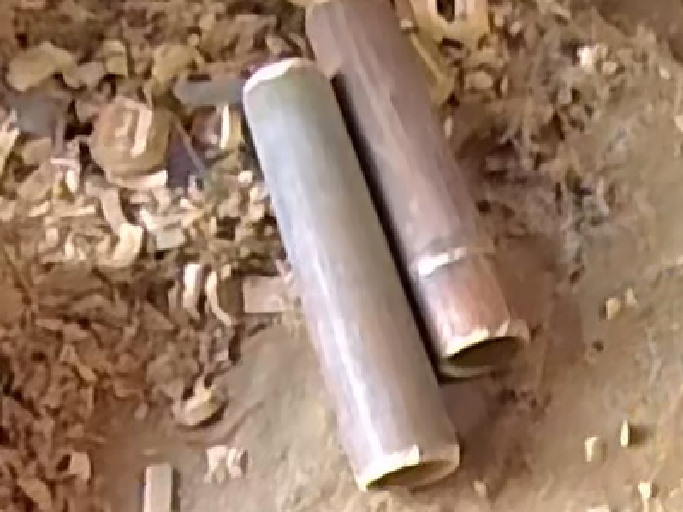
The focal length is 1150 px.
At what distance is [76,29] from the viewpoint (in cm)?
79.9

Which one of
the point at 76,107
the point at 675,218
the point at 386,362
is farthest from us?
the point at 76,107

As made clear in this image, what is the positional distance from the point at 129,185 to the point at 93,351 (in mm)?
108

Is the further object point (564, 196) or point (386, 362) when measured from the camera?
point (564, 196)

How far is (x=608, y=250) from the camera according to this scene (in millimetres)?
681

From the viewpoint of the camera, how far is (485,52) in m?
0.77

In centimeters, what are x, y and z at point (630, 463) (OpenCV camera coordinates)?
(15.7, 11.3, 61.4)

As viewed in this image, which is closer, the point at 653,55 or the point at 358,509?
the point at 358,509

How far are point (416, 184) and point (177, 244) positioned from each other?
150 mm

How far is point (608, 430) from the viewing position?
2.050 ft

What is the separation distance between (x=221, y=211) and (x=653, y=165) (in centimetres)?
26.9

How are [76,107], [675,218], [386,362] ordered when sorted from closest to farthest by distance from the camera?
[386,362]
[675,218]
[76,107]

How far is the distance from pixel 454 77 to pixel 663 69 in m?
0.14

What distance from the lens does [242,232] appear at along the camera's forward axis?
701 millimetres

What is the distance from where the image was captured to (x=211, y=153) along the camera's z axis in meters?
0.74

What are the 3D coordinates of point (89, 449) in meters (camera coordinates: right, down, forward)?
(-0.136, 0.105, 0.653)

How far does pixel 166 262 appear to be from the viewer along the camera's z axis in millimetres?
694

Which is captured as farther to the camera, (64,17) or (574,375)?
(64,17)

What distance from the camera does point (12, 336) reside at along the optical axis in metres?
0.67

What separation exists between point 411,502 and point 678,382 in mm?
164

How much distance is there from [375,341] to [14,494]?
20.7 cm

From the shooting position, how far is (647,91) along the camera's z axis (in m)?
0.73

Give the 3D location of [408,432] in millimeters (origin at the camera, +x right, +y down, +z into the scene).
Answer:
(35, 91, 593)
